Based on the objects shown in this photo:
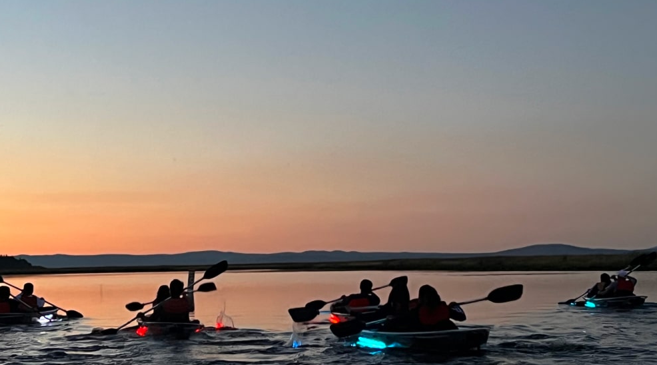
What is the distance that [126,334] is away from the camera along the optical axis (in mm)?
27298

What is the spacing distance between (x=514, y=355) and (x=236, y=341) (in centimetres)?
855

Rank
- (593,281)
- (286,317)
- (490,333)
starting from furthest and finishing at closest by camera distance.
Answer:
1. (593,281)
2. (286,317)
3. (490,333)

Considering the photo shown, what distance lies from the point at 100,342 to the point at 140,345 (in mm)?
1879

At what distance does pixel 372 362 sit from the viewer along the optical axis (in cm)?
1999

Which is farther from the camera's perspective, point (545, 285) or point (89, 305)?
point (545, 285)

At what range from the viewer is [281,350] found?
74.4 ft

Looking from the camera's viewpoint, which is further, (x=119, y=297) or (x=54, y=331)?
(x=119, y=297)

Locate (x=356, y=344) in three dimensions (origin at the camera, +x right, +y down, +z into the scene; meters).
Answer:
(0.81, 4.62, 23.81)

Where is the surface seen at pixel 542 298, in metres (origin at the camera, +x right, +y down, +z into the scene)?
(11.52, 6.28, 45.21)

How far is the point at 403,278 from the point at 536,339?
15.7 feet

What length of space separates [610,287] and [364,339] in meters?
16.4

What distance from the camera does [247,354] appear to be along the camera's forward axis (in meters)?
21.8

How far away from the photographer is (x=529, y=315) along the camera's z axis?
3369cm

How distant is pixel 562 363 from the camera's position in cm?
1864

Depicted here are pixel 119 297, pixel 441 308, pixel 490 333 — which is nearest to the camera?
pixel 441 308

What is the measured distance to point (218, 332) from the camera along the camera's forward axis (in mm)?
27554

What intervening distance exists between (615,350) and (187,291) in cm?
1485

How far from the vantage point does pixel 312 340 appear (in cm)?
2530

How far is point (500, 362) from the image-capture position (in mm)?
19199

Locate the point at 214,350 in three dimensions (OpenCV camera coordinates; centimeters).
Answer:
(-311, 459, 2265)

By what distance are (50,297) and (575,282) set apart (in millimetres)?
39677

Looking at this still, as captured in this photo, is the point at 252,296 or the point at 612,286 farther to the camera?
the point at 252,296
